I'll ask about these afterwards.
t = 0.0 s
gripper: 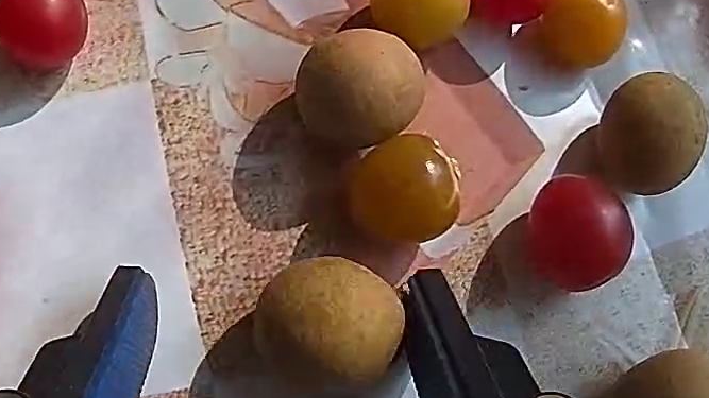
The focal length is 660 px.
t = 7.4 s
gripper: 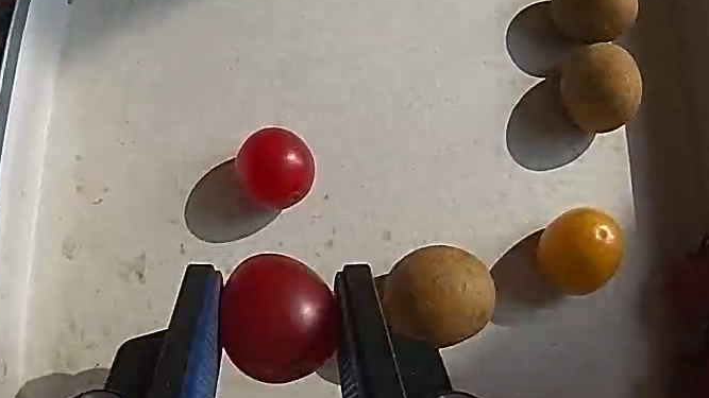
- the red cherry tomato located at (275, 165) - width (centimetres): 1.9
